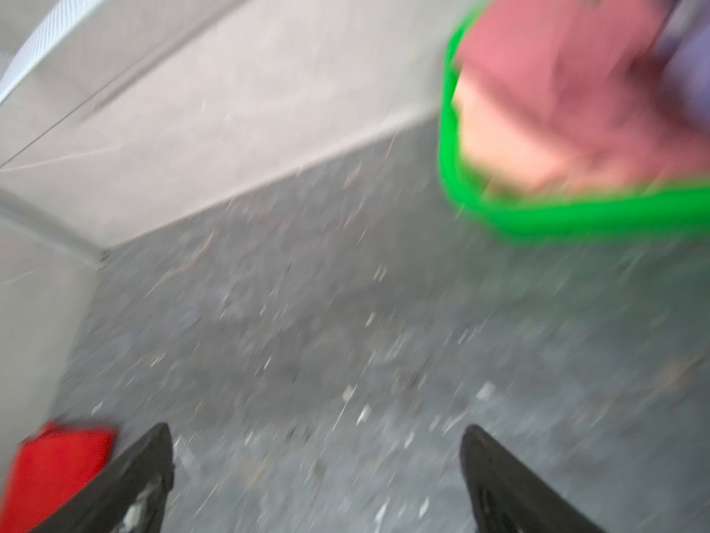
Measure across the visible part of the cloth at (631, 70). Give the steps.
Real size ≈ 10.4 cm
Opposite edges: (580, 149), (665, 19)
Size in pixels = √((665 - 580)² + (149 - 19)²) = 155 px
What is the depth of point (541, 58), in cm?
21.8
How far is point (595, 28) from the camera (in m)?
0.212
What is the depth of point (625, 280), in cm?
24.4
